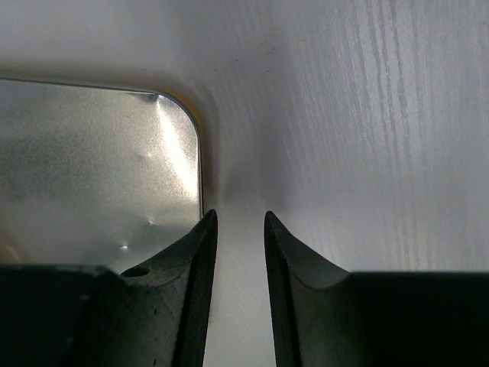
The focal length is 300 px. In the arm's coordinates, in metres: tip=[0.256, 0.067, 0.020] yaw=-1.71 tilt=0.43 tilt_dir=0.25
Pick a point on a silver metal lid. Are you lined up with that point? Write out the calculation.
Silver metal lid: at (92, 168)
Going straight down, the gripper lands at: (243, 208)
Offset right in the picture ≈ -0.082 m
Offset up in the picture ≈ 0.018 m
Picture right, in the arm's axes = (cos(yaw), sin(yaw)) = (cos(-1.71), sin(-1.71)) = (-0.139, -0.990)
Picture up, in the arm's axes = (-sin(yaw), cos(yaw)) = (0.990, -0.139)
Move = offset right · picture right + offset up · picture up = -0.082 · (-0.139, -0.990) + 0.018 · (0.990, -0.139) = (0.029, 0.079) m
Goal = tip + move = (0.256, 0.067) + (0.029, 0.079) = (0.285, 0.146) m
Distance to move = √(0.029² + 0.079²) = 0.084 m
Lined up (within 0.02 m)? 0.084 ≥ 0.02, so no
